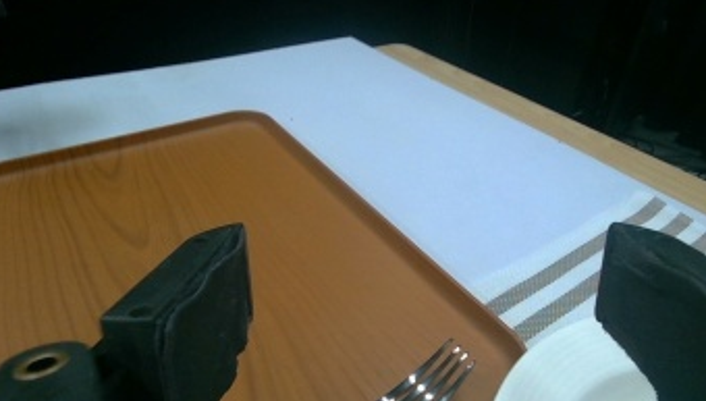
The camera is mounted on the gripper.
Prompt: which of pixel [57, 335] and pixel [464, 1] does the camera see from farther away
Response: pixel [464, 1]

Prompt: Is pixel [447, 225] nearer than 0.2 meters to the camera or not?
Response: nope

Prompt: Which is farther out, pixel [229, 358] or pixel [61, 192]?
Response: pixel [61, 192]

Prompt: Estimate how far from the lens pixel [397, 185] is. I need it in meters. Digits only.
Response: 0.382

Prompt: please estimate depth for pixel [466, 30]
I need it in meters. Digits only.
Response: 1.526

Prompt: So how far is pixel [466, 30] from pixel [61, 192] (meters)? Digits only.
Response: 1.430

